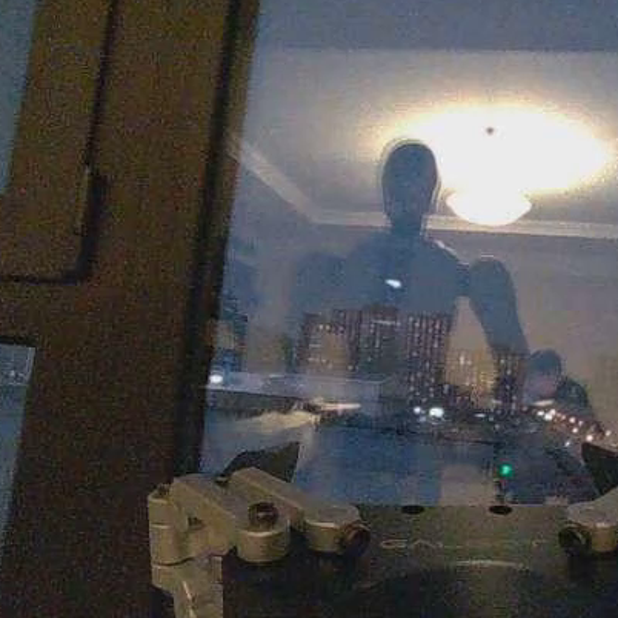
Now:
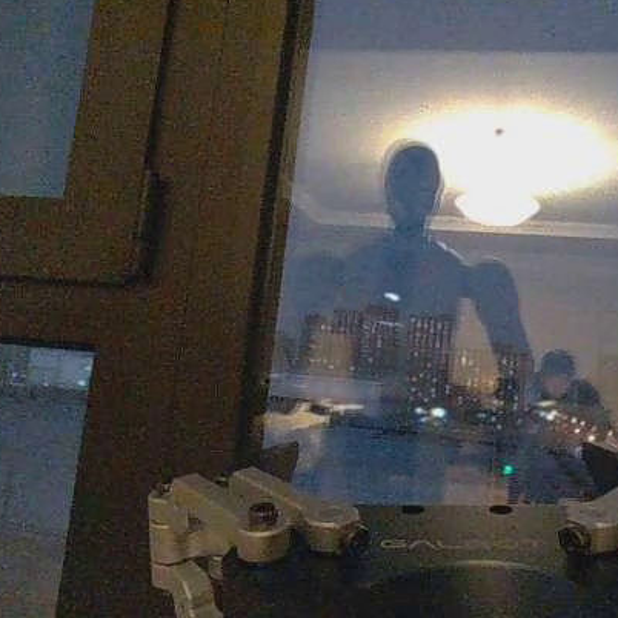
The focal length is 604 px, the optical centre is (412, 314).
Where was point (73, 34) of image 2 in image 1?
[21, 33]
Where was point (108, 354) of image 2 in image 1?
[47, 350]
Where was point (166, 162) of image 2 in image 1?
[108, 159]
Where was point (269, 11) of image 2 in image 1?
[211, 9]
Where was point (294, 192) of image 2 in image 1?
[235, 189]
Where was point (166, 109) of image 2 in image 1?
[109, 107]
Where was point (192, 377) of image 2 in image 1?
[129, 372]
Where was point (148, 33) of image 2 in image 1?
[91, 31]
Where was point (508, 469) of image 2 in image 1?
moved
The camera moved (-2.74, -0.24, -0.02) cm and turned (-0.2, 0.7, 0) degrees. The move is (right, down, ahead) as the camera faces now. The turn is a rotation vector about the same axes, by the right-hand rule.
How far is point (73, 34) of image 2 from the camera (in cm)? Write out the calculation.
Match in image 1: (21, 33)
Lens distortion: small
Corrected for the turn = (21, 33) rotated by (0.2, -0.7, 0) degrees = (10, 28)
Shift in x = 10 − 73 = -63 px
Pixels from centre = 10 − 412 = -402 px
Depth = (focal length × move right − pixels from centre × move ahead) / shift = (604 × (-2.74) − (-402) × (-0.02)) / (-63) = (-1654.96 − 8.04) / (-63) = -1663 / (-63) = 26.4 cm
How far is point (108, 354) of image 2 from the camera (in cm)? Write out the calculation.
Match in image 1: (47, 350)
Lens distortion: small
Corrected for the turn = (47, 350) rotated by (0.2, -0.7, 0) degrees = (37, 348)
Shift in x = 37 − 108 = -71 px
Pixels from centre = 37 − 412 = -375 px
Depth = (focal length × move right − pixels from centre × move ahead) / shift = (604 × (-2.74) − (-375) × (-0.02)) / (-71) = (-1654.96 − 7.5) / (-71) = -1662.46 / (-71) = 23.4 cm
